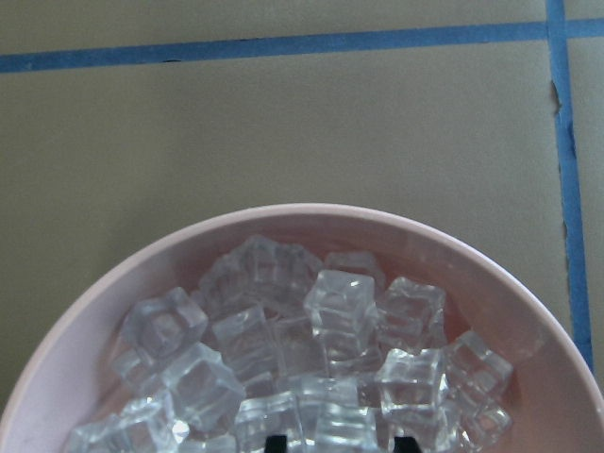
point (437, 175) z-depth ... 23.9 cm
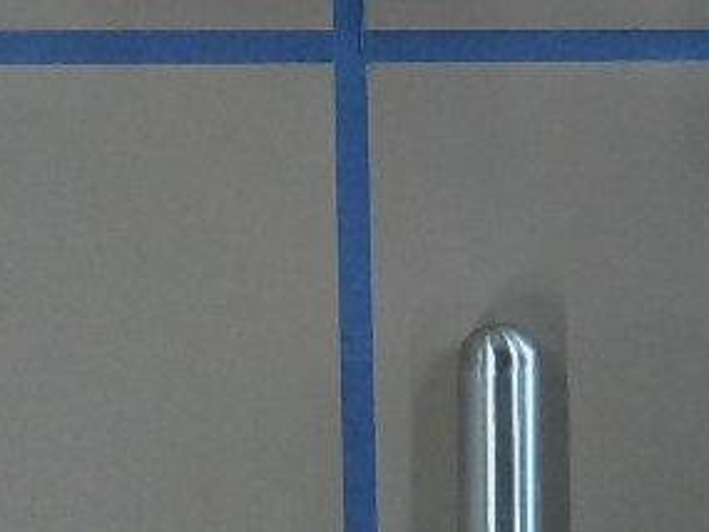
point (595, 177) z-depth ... 35.1 cm
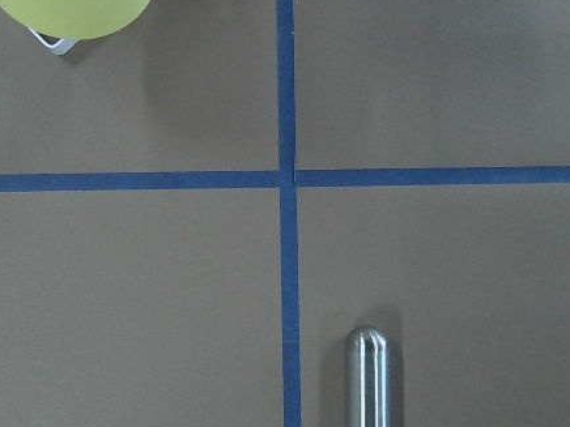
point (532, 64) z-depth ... 36.2 cm
